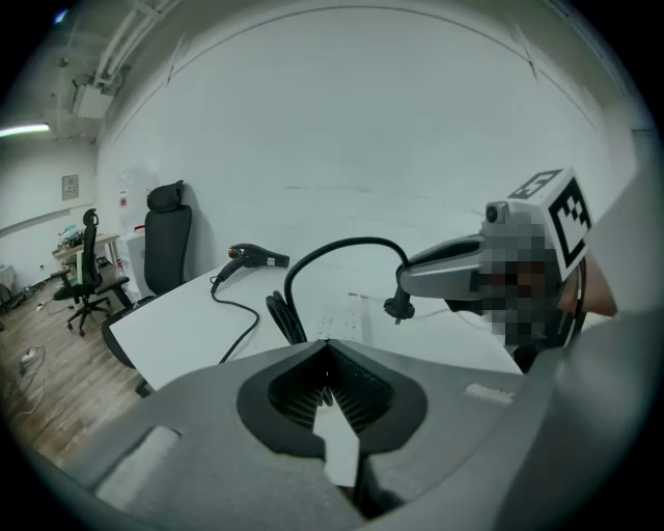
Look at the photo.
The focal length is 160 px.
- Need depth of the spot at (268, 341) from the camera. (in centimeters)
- 26 cm
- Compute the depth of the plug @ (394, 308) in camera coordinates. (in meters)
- 0.16 m
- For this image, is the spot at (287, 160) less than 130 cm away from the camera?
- Yes
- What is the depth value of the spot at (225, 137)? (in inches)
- 22 in
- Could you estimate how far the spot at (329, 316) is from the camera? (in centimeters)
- 31 cm
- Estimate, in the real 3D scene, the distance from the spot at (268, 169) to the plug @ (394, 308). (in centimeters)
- 69 cm
